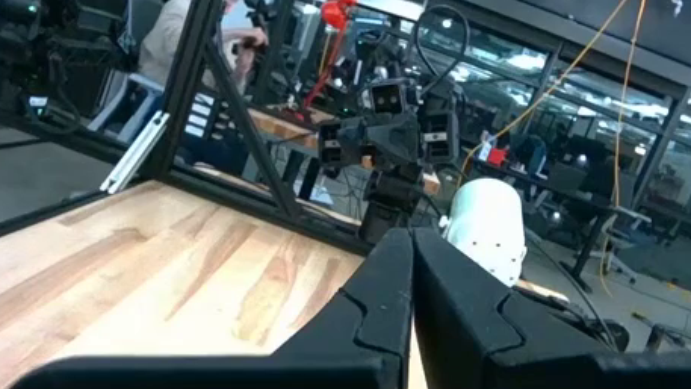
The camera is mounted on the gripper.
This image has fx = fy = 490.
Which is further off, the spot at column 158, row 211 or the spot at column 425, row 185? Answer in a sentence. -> The farther one is the spot at column 425, row 185.
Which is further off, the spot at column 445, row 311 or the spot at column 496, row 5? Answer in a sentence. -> The farther one is the spot at column 496, row 5.
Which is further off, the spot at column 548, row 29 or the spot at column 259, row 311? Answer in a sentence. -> The farther one is the spot at column 548, row 29.
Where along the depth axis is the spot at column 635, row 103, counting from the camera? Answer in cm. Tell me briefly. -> Maybe 416.6 centimeters.
